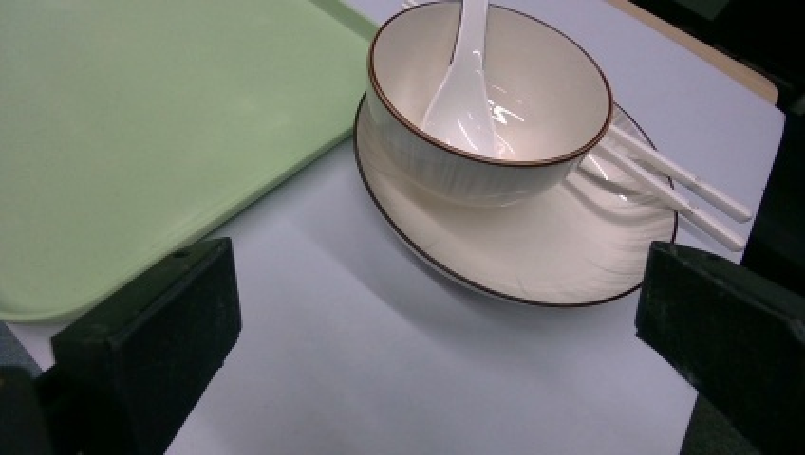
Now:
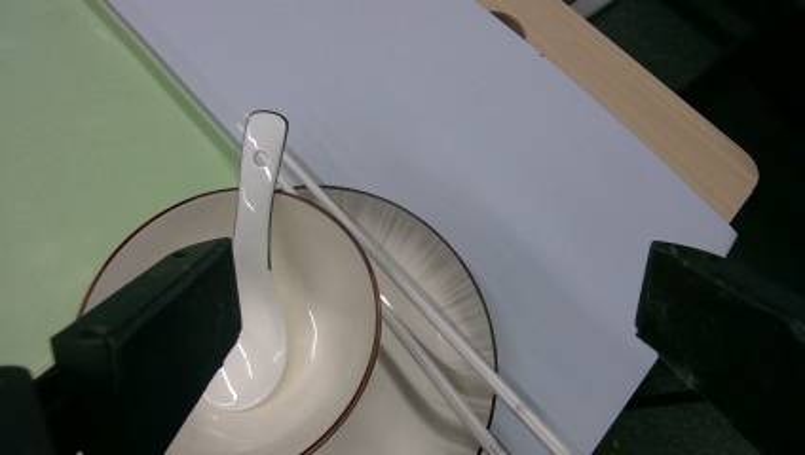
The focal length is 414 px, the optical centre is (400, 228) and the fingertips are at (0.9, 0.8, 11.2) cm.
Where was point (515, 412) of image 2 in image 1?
[692, 186]
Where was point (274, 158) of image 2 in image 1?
out of view
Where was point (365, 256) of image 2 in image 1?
[587, 54]
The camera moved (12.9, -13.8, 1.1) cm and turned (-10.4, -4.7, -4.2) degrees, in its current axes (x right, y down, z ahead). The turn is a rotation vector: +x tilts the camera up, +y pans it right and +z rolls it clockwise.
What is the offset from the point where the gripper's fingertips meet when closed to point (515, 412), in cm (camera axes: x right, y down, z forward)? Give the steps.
In image 1: (692, 186)
Lens distortion: small
Corrected for the turn = (692, 186) rotated by (10.4, 4.7, 4.2) degrees = (762, 128)
Disparity in y = 128 - 412 = -284 px
Pixels from centre = 128 - 228 = -100 px
Depth = (focal length * move down - pixels from centre * move ahead) / disparity = (414 * (-13.8) - (-100) * 1.1) / (-284) = (-5713.2 - (-110)) / (-284) = -5603.2 / (-284) = 19.7 cm
Right of the camera = (x - centre x) * depth / focal length = (515 - 400) * 19.7 / 414 = 5.5 cm
Down from the camera = (y - centre y) * depth / focal length = (412 - 228) * 19.7 / 414 = 8.8 cm
From the fingertips = (right, down, depth) - fingertips = (5.5, 8.8, 19.7) - (0.9, 0.8, 11.2) = (4.6, 8.0, 8.5) cm
Would closing now pinch that exact spot? no
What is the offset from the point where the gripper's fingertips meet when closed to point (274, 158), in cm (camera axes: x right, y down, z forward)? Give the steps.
In image 1: out of view, so can't triangulate
Depth by eye ~ 17.5 cm
Right of the camera = (x - centre x) * depth / focal length = (274 - 400) * 17.5 / 414 = -5.3 cm
Down from the camera = (y - centre y) * depth / focal length = (158 - 228) * 17.5 / 414 = -3.0 cm
From the fingertips = (right, down, depth) - fingertips = (-5.3, -3.0, 17.5) - (0.9, 0.8, 11.2) = (-6.2, -3.8, 6.3) cm
Would closing now pinch that exact spot? no
